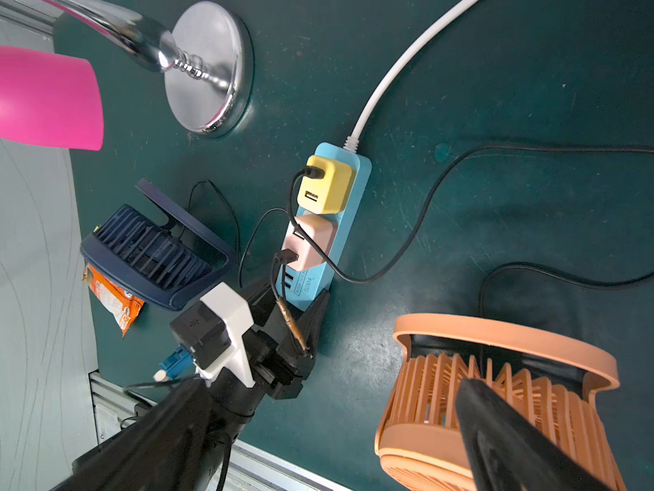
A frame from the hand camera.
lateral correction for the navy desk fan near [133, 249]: left
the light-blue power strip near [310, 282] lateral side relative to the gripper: left
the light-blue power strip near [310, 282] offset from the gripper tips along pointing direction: 177mm
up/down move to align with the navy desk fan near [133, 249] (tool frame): 55mm down
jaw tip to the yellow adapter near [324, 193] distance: 165mm
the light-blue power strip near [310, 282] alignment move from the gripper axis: 12mm left; 75mm down
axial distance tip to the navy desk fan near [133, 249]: 204mm
